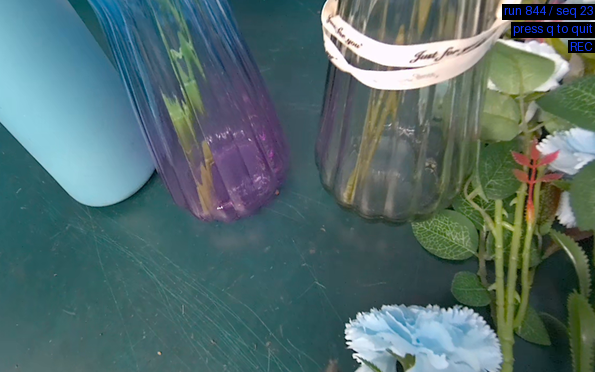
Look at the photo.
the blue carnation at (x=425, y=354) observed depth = 19 centimetres.
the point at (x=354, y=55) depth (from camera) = 19 centimetres.
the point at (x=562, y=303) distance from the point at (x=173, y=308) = 25 centimetres.
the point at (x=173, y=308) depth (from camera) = 26 centimetres.
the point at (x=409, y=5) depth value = 17 centimetres.
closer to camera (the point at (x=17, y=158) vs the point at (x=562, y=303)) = The point at (x=562, y=303).
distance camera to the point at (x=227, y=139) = 24 centimetres.
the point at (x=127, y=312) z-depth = 26 centimetres.
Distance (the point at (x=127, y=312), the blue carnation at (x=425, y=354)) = 21 centimetres.
